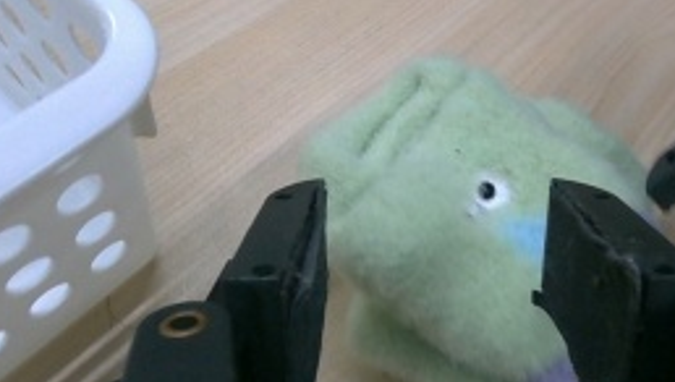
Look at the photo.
[request] Tell me how far into the scene the spot at <200, 367> sits, measured from the camera. (Unit: centimetres)
[reply] 6.2 centimetres
[request] Tell me how far into the scene the spot at <325, 17> sits, measured from the camera. (Unit: centimetres)
[reply] 22.3 centimetres
[request] Tell me how far into the scene the spot at <443, 121> sits, measured from the camera. (Unit: centimetres)
[reply] 14.6 centimetres
[request] Tell me how far into the scene the spot at <294, 234> sits, measured from the camera. (Unit: centimetres)
[reply] 8.3 centimetres
